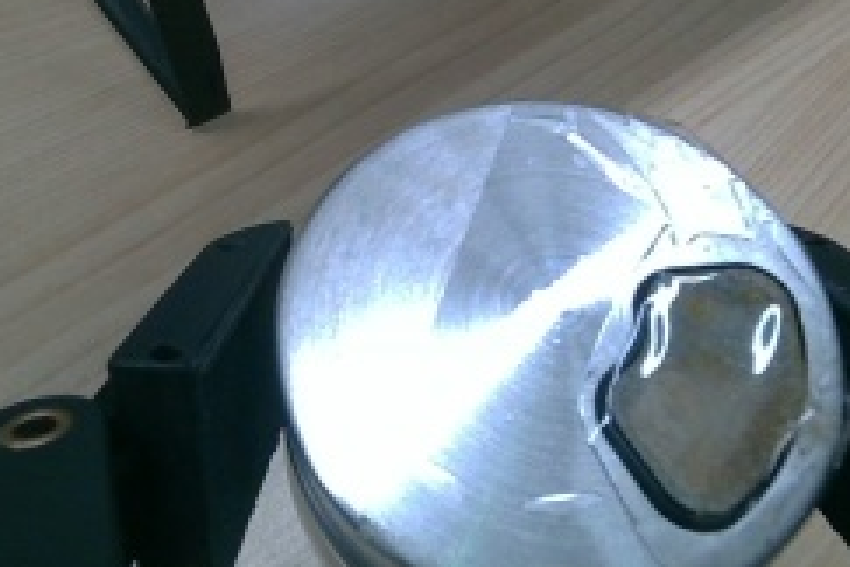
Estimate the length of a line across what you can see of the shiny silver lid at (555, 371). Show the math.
Physical size ~ 5.6 cm
Edges: (285, 382), (838, 361)
Size in the image = sqrt((838 - 285)**2 + (382 - 361)**2) = 553 px
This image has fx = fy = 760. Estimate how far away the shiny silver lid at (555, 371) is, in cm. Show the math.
Distance = focal length * physical size / size in the image = 760 * 5.6 / 553 = 7.7 cm
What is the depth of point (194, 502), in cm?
7.5
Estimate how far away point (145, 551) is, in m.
0.076
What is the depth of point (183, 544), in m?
0.076
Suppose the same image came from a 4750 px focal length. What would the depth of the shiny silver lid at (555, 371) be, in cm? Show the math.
Distance = focal length * physical size / size in the image = 4750 * 5.6 / 553 = 48.1 cm
